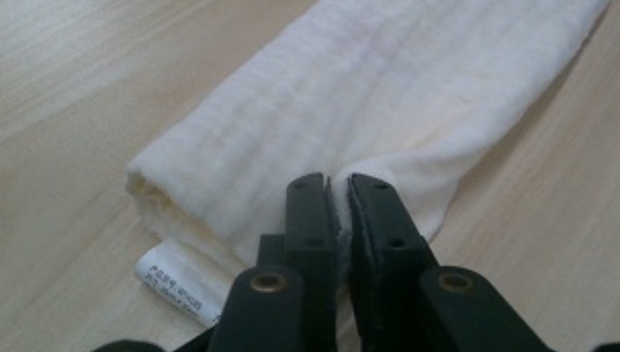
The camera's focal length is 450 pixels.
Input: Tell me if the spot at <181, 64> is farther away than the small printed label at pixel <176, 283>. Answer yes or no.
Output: Yes
